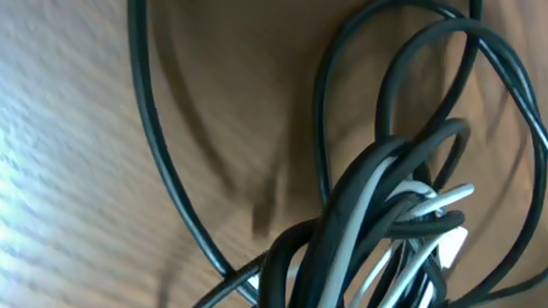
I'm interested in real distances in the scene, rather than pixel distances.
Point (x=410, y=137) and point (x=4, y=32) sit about 6 in from each other.
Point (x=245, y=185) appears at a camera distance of 6 in.
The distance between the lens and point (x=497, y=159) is 9 in.
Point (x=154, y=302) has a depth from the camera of 7 in.
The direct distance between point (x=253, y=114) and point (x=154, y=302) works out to 3 in.
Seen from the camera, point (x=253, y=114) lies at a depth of 6 in.
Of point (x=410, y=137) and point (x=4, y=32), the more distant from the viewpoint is point (x=410, y=137).
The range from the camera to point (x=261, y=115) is 6 in.
